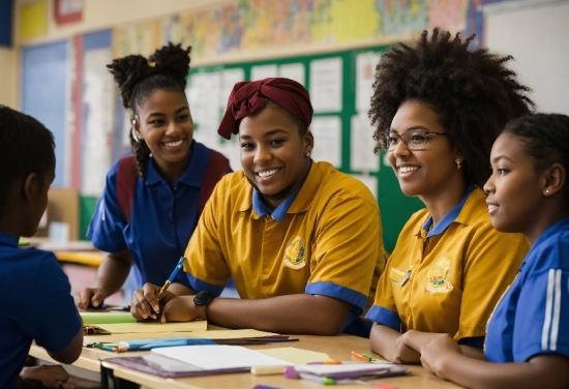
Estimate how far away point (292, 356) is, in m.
3.09
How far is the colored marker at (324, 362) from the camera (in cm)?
297.8
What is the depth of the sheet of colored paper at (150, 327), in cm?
345.1
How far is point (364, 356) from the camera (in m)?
3.12
